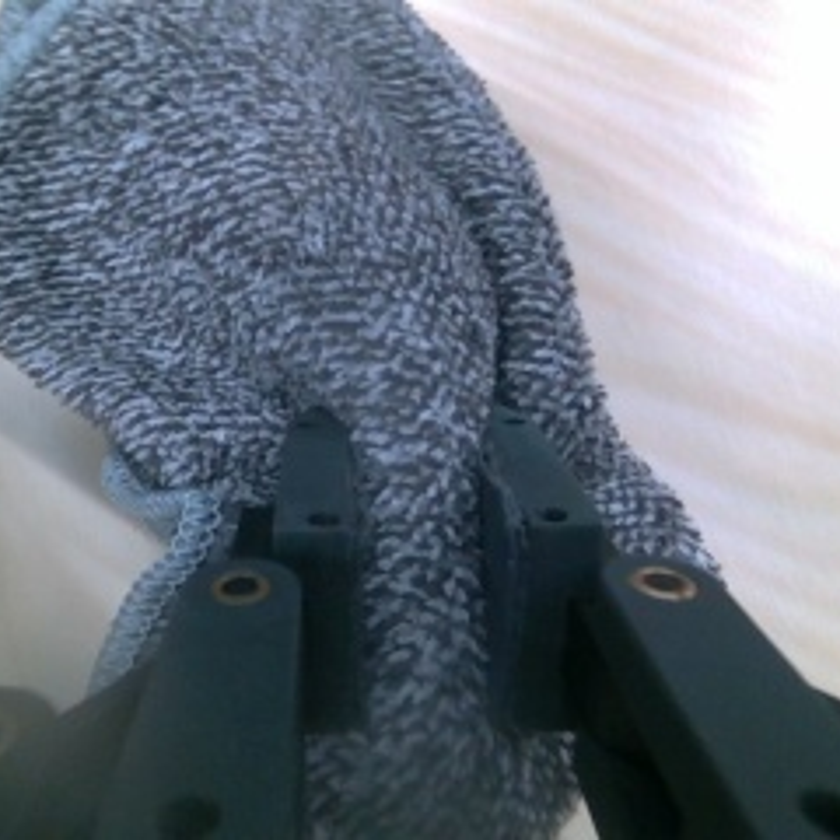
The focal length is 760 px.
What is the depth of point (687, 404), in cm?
16.5
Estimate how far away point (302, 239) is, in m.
0.095
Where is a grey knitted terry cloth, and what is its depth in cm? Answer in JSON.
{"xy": [222, 215], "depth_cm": 9.6}
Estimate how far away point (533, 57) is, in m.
0.196
